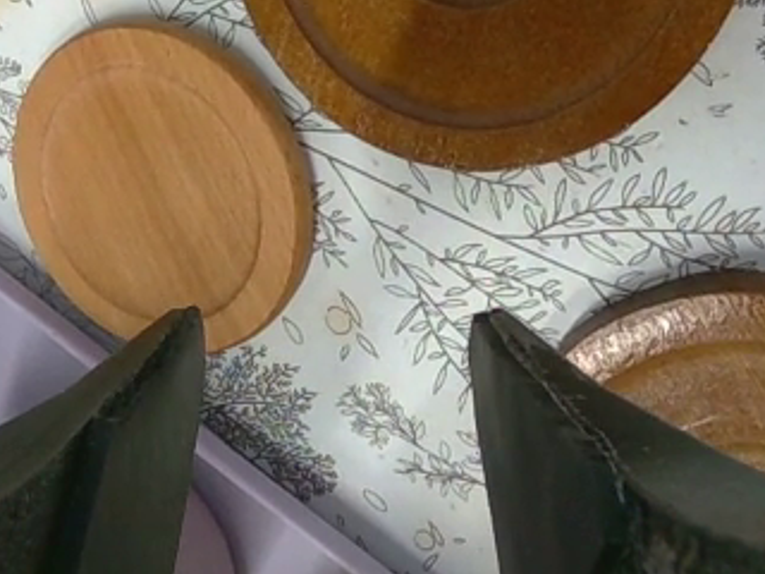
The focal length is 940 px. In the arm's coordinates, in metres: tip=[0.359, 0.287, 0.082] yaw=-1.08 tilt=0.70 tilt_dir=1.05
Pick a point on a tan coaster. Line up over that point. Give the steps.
Tan coaster: at (158, 163)
Where the gripper would land: (474, 205)
Gap right in the picture ≈ -0.082 m
Gap up in the picture ≈ 0.003 m
Picture right, in the arm's axes = (cos(yaw), sin(yaw)) = (cos(-1.08), sin(-1.08)) = (0.471, -0.882)
Picture up, in the arm's axes = (-sin(yaw), cos(yaw)) = (0.882, 0.471)
Move = gap right × picture right + gap up × picture up = -0.082 × (0.471, -0.882) + 0.003 × (0.882, 0.471) = (-0.036, 0.074) m
Target = tip + move = (0.359, 0.287) + (-0.036, 0.074) = (0.323, 0.361) m
Length of the move = √((-0.036)² + 0.074²) = 0.082 m
Already lined up (within 0.02 m)? 0.082 ≥ 0.02, so no
